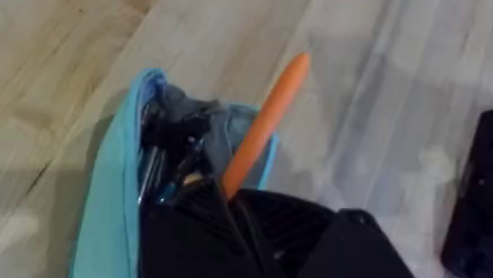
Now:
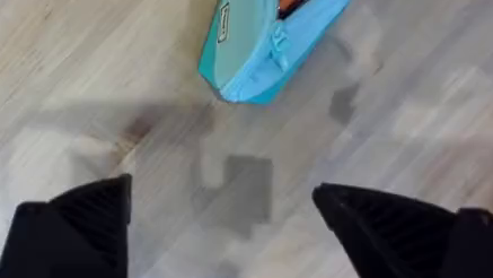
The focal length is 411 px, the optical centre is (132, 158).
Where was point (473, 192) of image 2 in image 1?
out of view
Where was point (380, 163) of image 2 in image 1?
out of view
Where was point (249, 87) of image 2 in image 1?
out of view
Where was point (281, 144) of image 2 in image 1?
out of view
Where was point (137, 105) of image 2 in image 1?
out of view
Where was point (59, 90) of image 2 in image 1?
out of view
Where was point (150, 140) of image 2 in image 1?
out of view
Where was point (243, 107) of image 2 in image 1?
out of view
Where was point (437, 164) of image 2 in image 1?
out of view
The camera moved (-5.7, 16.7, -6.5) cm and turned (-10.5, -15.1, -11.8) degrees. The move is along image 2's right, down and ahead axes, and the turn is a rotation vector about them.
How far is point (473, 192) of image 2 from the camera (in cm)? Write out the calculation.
Match in image 1: out of view, so can't triangulate
Depth ≈ 40.8 cm
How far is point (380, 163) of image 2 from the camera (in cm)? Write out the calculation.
Match in image 1: out of view, so can't triangulate
Depth ≈ 40.5 cm
